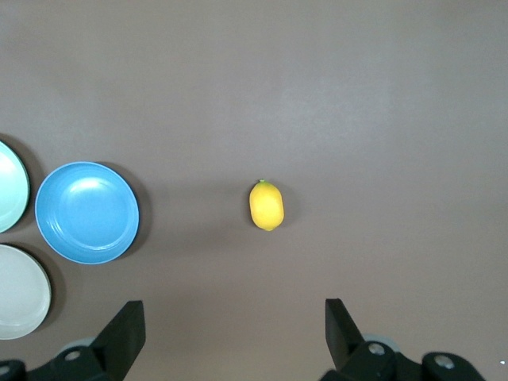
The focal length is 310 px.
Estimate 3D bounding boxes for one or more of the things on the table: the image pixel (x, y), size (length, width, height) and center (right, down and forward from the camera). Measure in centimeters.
1. blue plate: [86, 212]; [19.0, 18.9, 2.3]; [-31.4, 4.4, 58.4] cm

